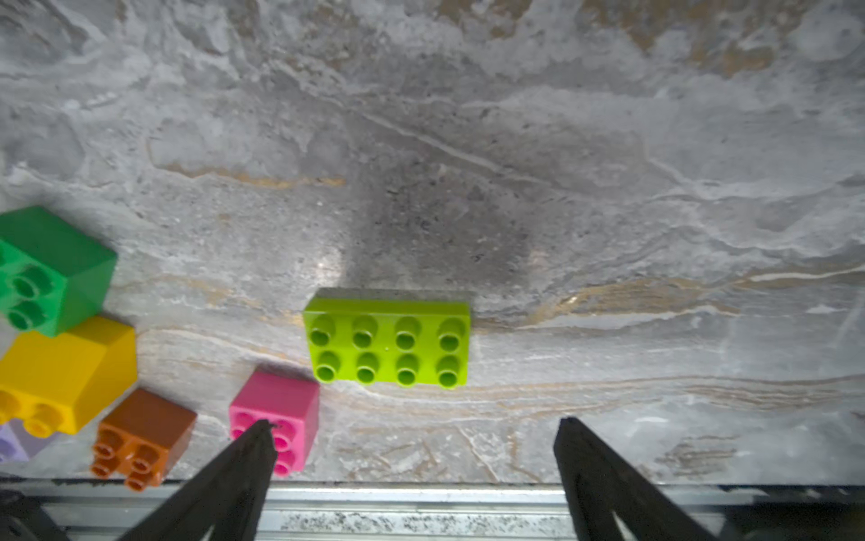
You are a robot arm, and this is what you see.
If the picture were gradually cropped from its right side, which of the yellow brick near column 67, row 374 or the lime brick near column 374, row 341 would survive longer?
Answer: The yellow brick
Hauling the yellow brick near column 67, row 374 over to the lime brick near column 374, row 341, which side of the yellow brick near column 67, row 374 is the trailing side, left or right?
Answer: Left
